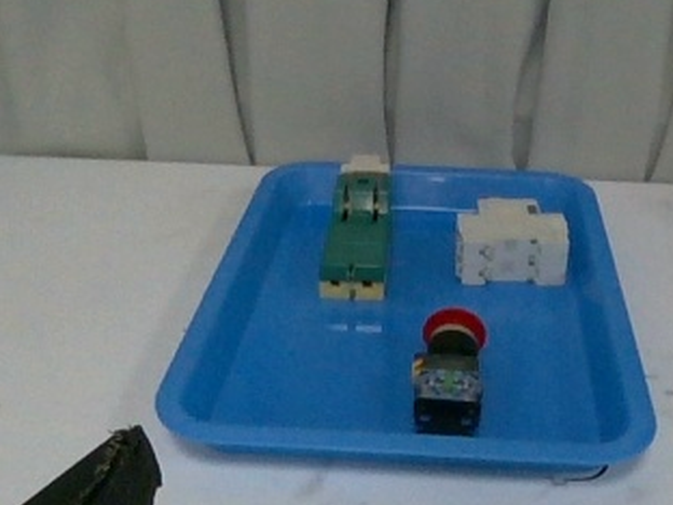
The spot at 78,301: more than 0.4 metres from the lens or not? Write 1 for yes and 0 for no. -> 1
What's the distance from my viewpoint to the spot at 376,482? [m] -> about 0.45 metres
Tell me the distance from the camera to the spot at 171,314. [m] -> about 0.58 metres
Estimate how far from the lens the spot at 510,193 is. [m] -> about 0.70 metres
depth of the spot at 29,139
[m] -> about 0.77 metres
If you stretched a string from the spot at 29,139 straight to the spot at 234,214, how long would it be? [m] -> about 0.21 metres
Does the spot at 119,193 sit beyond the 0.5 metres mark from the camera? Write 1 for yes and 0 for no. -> 1
